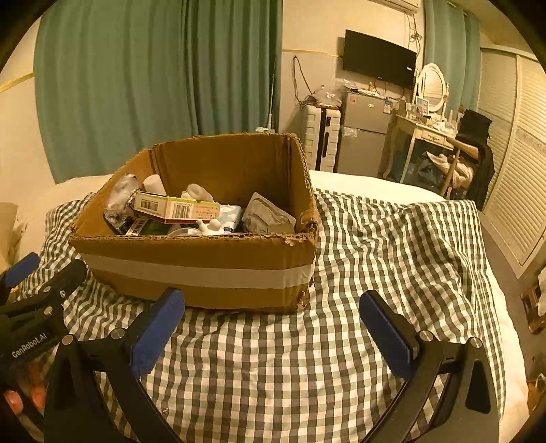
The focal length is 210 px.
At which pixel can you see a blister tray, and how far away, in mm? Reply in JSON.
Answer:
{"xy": [269, 215], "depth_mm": 313}

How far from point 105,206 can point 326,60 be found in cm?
201.4

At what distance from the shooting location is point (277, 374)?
7.75 inches

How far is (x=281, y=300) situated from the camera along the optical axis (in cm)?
21.2

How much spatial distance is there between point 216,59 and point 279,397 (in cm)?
226.5

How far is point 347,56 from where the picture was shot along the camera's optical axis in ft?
4.249

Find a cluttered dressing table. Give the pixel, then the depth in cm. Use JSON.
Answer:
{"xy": [430, 129], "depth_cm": 124.4}

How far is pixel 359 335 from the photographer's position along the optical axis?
0.746 feet

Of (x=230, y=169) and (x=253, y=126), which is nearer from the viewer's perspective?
(x=230, y=169)

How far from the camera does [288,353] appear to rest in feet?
0.704

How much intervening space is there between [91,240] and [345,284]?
1.053 feet

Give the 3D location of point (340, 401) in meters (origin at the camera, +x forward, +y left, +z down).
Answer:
(0.163, -0.074, 0.189)

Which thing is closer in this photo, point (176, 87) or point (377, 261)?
point (377, 261)

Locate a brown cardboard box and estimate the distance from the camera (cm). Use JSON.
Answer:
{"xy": [198, 262], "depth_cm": 16.7}

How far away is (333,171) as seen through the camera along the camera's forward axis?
1.749 meters

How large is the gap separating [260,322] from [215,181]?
25.3 cm

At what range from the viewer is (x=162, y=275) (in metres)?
0.182

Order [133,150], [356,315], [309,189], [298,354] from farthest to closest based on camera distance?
[133,150] > [356,315] > [298,354] > [309,189]

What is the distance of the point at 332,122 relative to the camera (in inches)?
55.66

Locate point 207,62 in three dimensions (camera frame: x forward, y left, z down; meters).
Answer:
(1.489, 0.626, -1.612)

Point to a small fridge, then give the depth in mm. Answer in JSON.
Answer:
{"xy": [361, 136], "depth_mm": 1467}

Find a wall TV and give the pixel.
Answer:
[378,58]

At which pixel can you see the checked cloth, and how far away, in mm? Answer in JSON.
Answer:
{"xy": [375, 245], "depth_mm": 321}
